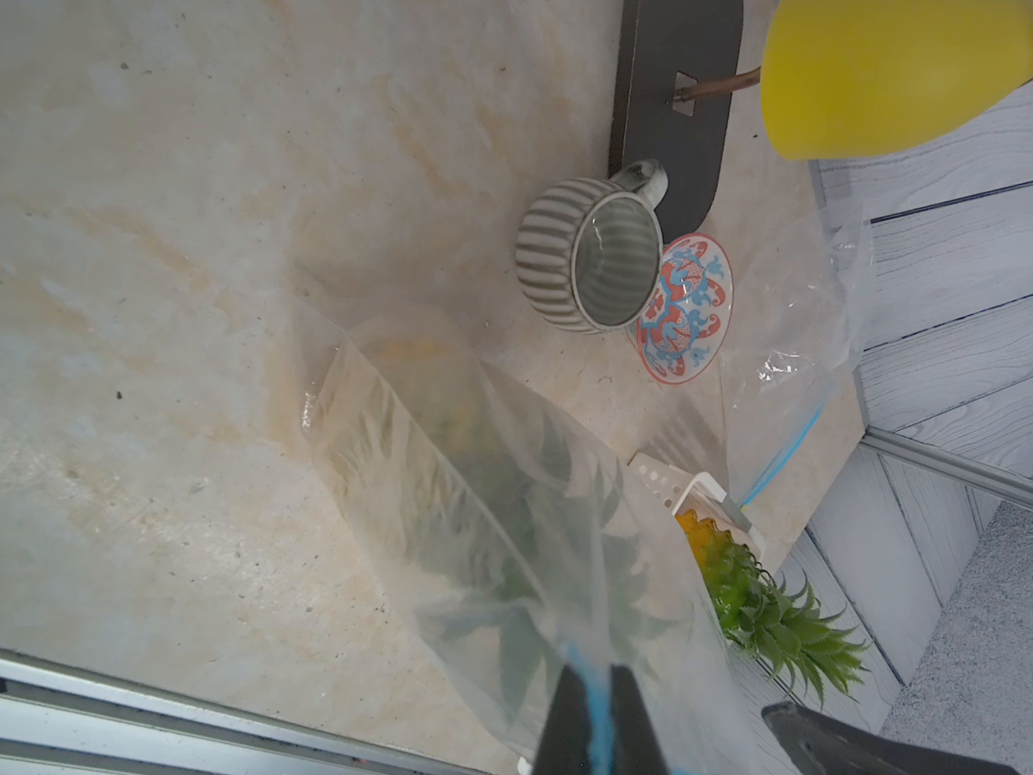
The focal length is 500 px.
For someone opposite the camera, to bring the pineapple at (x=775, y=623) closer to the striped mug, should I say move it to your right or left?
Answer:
Right
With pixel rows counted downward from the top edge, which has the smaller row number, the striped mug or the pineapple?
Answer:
The striped mug
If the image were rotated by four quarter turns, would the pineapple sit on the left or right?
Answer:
Right
